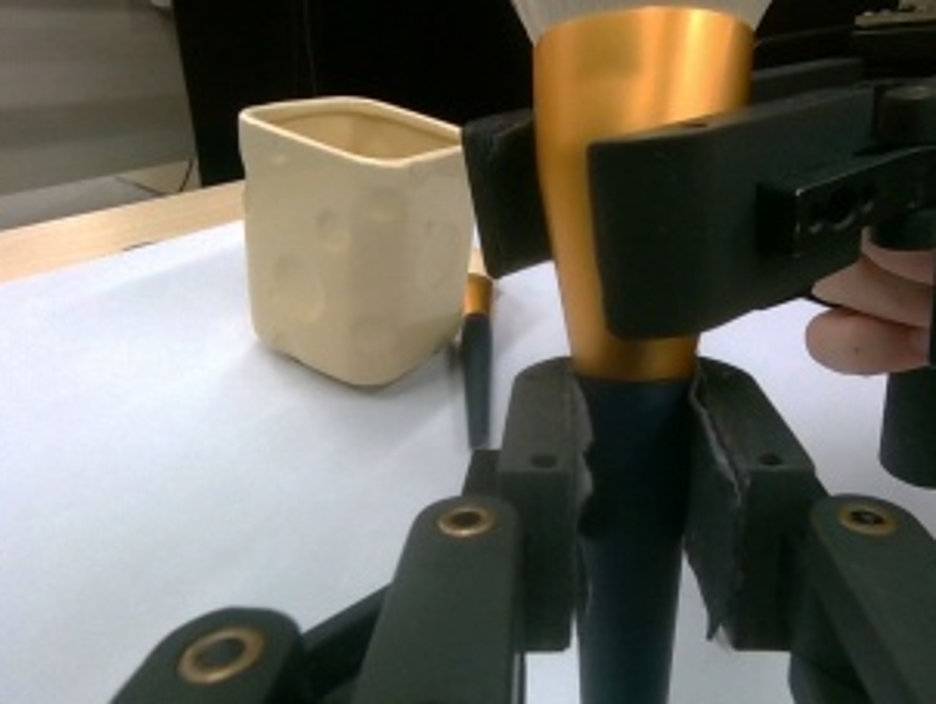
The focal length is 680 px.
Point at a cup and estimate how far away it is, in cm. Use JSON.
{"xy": [357, 178], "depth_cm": 25.3}
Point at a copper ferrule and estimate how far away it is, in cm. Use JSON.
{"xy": [640, 69], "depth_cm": 7.3}
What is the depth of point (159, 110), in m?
1.448
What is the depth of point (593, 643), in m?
0.090
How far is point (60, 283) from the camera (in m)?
0.335
